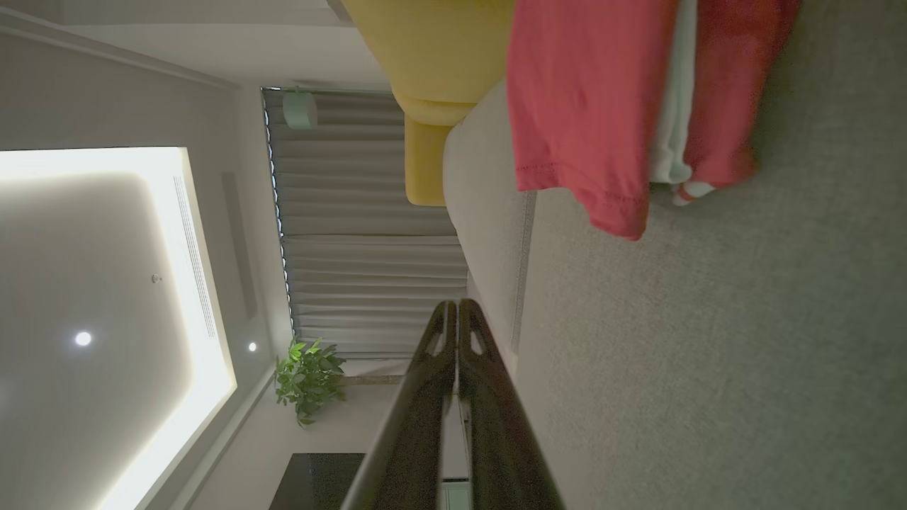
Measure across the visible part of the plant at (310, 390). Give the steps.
Physical size ≈ 73.9 cm
Endpoints: (310, 346), (310, 423)
Size in pixels = 423 − 346 = 77 px
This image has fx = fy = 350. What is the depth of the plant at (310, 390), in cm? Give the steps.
Distance from the camera = focal length × physical size ÷ size in pixels = 350 × 73.9 ÷ 77 = 335.9 cm
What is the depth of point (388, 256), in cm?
385.1
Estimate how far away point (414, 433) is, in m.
0.062
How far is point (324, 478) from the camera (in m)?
2.669
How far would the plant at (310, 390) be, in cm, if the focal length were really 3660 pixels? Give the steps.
Distance from the camera = focal length × physical size ÷ size in pixels = 3660 × 73.9 ÷ 77 = 3512.6 cm
